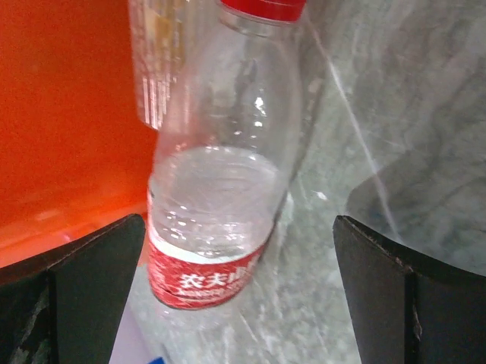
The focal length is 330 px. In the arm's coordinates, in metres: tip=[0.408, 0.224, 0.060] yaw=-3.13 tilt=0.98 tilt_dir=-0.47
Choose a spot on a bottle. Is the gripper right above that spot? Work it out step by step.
Bottle: pixel (231, 127)
Going straight down, the gripper lands at: (309, 192)
Error right in the picture ≈ -0.018 m
Error up in the picture ≈ 0.038 m
Picture right, in the arm's axes = (cos(yaw), sin(yaw)) = (cos(-3.13), sin(-3.13)) = (-1.000, -0.012)
Picture up, in the arm's axes = (-sin(yaw), cos(yaw)) = (0.012, -1.000)
Move = error right · picture right + error up · picture up = -0.018 · (-1.000, -0.012) + 0.038 · (0.012, -1.000) = (0.018, -0.038) m
Goal = tip + move = (0.408, 0.224) + (0.018, -0.038) = (0.426, 0.186) m
Distance to move = √(0.018² + (-0.038)²) = 0.042 m
Lined up (within 0.02 m)? 0.042 ≥ 0.02, so no
